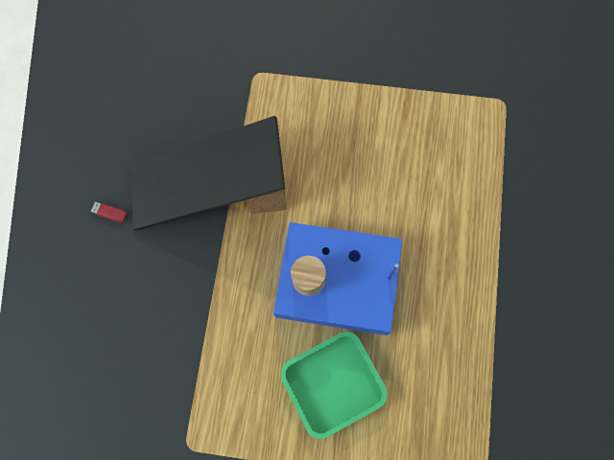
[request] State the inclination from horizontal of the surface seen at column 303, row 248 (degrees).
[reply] 0 degrees.
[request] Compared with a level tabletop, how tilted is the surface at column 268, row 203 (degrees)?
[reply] 90 degrees.
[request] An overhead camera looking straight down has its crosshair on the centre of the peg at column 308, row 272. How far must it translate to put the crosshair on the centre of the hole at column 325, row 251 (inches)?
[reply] 1.6 in.
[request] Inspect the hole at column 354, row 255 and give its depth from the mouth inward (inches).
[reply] 0.7 in.
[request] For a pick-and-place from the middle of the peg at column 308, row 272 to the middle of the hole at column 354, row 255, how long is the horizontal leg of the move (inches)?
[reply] 2.4 in.
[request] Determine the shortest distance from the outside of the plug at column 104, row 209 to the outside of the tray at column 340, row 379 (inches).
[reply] 10.9 in.
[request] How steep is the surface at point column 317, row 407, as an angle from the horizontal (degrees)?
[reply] 0 degrees.
